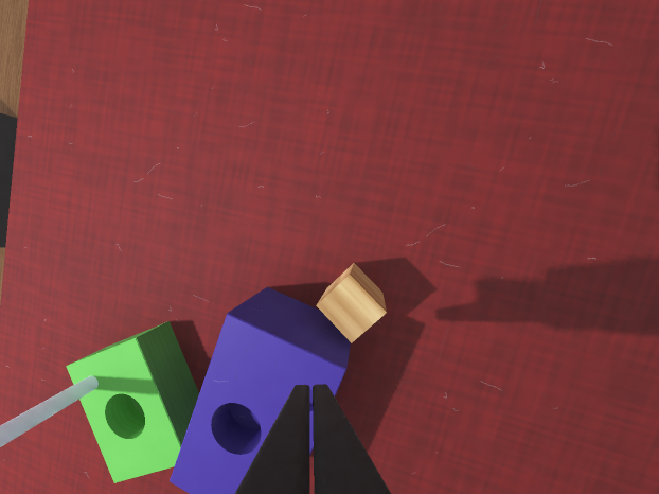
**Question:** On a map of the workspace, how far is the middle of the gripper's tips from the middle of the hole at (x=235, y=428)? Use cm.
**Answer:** 5.5 cm.

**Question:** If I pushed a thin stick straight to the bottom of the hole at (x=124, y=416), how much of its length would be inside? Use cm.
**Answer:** 1.8 cm.

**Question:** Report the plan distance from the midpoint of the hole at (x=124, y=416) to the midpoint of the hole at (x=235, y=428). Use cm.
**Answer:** 8.8 cm.

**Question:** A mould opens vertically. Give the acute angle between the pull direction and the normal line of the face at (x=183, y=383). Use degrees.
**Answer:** 90 degrees.

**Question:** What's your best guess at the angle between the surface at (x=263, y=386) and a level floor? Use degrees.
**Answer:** 0 degrees.

